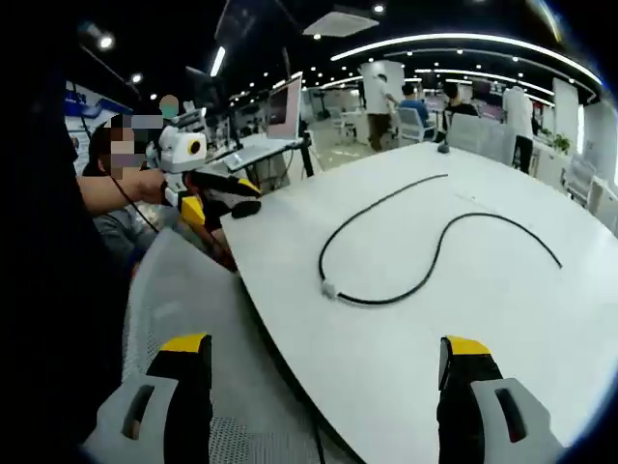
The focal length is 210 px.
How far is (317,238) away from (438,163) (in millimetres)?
610

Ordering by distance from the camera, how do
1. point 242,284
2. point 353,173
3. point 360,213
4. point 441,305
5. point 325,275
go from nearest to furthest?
1. point 441,305
2. point 325,275
3. point 242,284
4. point 360,213
5. point 353,173

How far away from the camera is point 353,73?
431.4 centimetres

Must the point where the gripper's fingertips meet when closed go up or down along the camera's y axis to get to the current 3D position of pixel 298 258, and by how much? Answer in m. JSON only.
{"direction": "up", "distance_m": 0.029}

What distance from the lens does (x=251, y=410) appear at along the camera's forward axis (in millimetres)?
170

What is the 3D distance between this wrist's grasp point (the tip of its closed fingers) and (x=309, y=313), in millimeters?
155

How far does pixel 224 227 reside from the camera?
49.0cm

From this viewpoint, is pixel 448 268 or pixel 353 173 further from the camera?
pixel 353 173

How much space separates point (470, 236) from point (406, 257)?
0.170 m

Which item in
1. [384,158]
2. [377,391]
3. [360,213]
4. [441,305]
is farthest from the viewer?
[384,158]

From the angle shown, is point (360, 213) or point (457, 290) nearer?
point (457, 290)

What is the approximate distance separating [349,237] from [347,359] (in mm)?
232

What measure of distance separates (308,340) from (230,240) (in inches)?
11.98

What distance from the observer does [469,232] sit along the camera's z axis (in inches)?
13.61

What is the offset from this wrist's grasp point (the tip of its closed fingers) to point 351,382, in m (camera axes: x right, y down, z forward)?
(0.034, 0.100, 0.065)

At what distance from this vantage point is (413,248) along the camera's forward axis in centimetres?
34.1

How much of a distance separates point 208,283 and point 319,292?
0.182 metres

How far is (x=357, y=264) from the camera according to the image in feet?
1.095

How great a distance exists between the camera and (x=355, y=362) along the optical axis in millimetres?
209

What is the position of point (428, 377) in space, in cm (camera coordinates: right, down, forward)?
(12.9, 16.0, 17.3)

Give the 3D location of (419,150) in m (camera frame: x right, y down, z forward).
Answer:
(0.475, -0.419, 0.805)

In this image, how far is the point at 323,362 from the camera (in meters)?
0.215

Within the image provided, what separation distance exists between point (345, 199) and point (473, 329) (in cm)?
40.7

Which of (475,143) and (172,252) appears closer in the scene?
(172,252)

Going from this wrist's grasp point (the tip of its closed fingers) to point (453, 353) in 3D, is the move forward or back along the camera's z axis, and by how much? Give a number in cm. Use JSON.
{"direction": "back", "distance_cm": 5.3}

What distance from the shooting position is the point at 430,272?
0.934 feet

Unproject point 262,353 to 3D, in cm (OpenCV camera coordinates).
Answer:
(-7.8, 15.9, 24.8)
